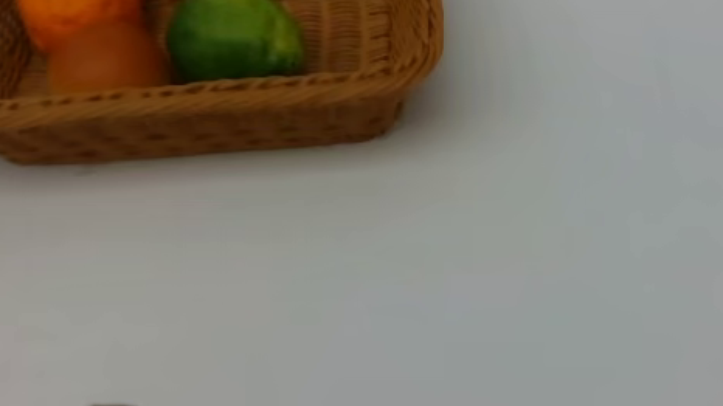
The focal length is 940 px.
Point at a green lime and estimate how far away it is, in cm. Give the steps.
Position in the image: (231, 31)
Opposite edges: (167, 35), (299, 26)
Apparent size = sqrt((299 - 167)**2 + (35 - 26)**2) = 132 px
Physical size ~ 7.7 cm
Distance = focal length * physical size / apparent size = 940 * 7.7 / 132 = 54.8 cm
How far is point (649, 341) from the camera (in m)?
0.460
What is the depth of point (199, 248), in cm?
51.6
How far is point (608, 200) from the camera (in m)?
0.527
